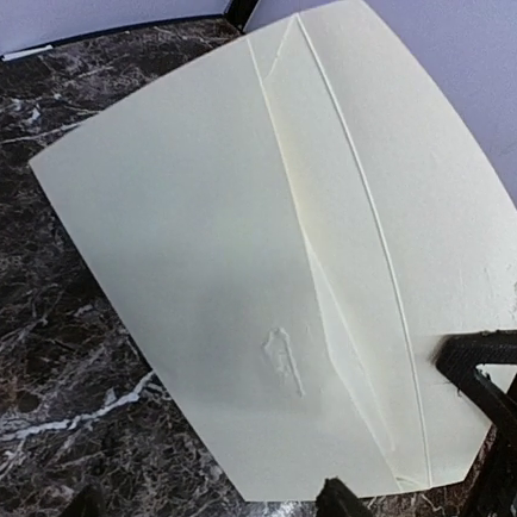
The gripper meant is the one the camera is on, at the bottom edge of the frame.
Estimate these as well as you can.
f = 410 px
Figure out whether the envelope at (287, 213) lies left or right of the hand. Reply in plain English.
To line up with the envelope at (287, 213), the gripper must shift right.
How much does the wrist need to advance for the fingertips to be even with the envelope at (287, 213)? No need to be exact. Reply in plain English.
Along the gripper's pointing direction, the envelope at (287, 213) lies ahead of the fingertips by 6 cm.
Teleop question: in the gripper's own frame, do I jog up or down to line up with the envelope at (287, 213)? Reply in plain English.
In the end effector's frame, the vertical direction toward the envelope at (287, 213) is up.
